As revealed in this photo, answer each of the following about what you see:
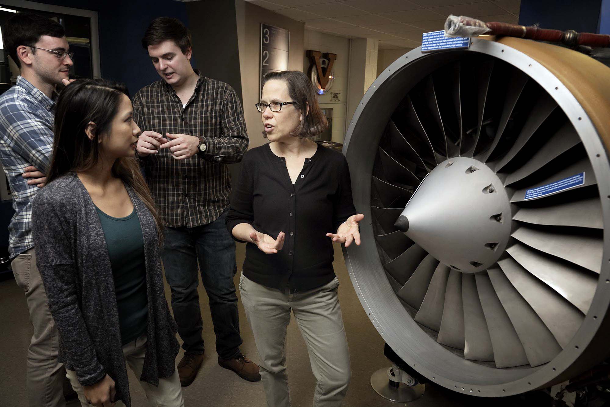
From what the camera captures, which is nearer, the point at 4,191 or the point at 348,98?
the point at 4,191

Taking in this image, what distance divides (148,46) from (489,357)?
6.51 ft

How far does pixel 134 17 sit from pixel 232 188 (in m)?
2.02

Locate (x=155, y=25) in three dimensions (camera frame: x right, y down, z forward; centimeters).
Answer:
(-70, -83, 205)

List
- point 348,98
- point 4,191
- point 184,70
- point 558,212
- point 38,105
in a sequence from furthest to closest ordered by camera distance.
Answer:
point 348,98, point 4,191, point 184,70, point 38,105, point 558,212

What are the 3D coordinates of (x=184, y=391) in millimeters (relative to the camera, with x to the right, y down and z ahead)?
(-602, 941, 2203)

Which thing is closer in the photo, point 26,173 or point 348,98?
point 26,173

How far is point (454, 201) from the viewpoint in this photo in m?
1.33

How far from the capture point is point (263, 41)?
543cm

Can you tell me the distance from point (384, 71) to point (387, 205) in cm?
56

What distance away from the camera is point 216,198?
2.19 metres

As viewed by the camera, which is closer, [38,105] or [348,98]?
[38,105]

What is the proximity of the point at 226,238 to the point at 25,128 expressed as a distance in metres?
0.99

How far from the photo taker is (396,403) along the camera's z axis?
2109mm

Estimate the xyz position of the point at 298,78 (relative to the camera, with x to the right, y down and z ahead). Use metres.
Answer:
(-0.02, -0.45, 1.59)

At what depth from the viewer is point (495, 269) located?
1.38 m

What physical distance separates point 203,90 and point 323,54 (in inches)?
224

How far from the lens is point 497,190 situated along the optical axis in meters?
1.31

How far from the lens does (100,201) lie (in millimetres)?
1282

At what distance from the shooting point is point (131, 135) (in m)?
1.34

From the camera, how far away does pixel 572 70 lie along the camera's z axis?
1.01m

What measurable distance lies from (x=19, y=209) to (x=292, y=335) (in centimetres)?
168

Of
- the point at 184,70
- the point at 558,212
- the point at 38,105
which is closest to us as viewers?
the point at 558,212
